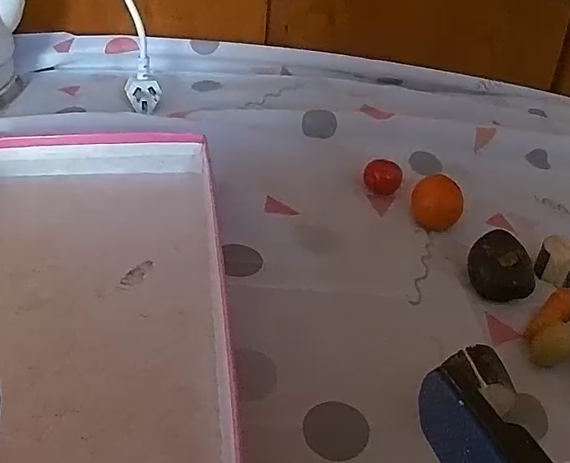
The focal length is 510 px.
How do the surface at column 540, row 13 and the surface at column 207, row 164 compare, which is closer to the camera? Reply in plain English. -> It's the surface at column 207, row 164.
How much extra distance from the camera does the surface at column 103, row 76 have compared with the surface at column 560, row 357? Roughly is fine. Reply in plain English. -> 23 centimetres.
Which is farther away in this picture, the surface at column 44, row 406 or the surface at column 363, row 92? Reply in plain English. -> The surface at column 363, row 92 is further.
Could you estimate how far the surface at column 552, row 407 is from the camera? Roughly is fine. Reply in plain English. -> The camera is 23 centimetres from the surface at column 552, row 407.
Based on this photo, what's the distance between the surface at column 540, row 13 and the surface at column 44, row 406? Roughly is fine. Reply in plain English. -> 64 centimetres or so.
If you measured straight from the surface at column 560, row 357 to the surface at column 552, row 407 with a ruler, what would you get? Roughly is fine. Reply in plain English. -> Just about 3 centimetres.
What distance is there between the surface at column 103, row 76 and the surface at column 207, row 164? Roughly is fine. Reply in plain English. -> Looks like 25 centimetres.
